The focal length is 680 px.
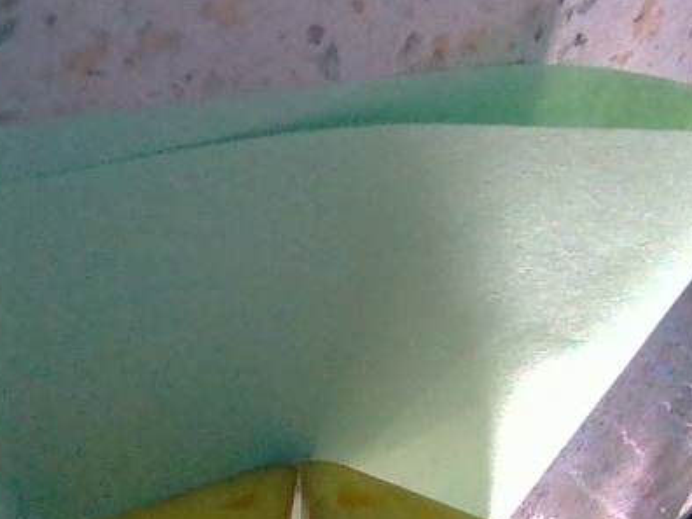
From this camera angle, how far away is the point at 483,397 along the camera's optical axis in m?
0.107

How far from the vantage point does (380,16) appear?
59 millimetres

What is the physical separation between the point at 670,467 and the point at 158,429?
0.938 feet

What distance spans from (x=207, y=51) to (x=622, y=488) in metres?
0.252

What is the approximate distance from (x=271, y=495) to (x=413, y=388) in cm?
2.4

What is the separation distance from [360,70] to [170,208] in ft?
0.070

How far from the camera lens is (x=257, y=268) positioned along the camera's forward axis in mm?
64

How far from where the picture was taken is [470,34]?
6.8 cm

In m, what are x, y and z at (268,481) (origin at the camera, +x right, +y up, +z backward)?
(-0.009, -0.027, -0.082)

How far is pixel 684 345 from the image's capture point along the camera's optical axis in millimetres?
196

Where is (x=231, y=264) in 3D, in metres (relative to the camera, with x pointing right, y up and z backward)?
(-0.011, 0.000, -0.061)

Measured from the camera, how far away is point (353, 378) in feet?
0.273

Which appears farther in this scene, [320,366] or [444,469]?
[444,469]

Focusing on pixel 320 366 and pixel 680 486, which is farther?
pixel 680 486

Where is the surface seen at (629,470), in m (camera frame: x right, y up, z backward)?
(0.098, -0.073, -0.245)

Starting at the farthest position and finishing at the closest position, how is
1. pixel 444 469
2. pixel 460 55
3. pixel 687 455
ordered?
pixel 687 455 → pixel 444 469 → pixel 460 55

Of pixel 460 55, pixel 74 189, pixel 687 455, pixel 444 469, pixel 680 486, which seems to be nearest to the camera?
pixel 74 189

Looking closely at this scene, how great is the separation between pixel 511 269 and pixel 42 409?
5.8cm

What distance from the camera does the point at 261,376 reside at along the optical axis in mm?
73

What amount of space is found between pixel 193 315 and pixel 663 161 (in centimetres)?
6.8

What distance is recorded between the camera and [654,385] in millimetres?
200

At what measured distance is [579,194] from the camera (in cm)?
8.8
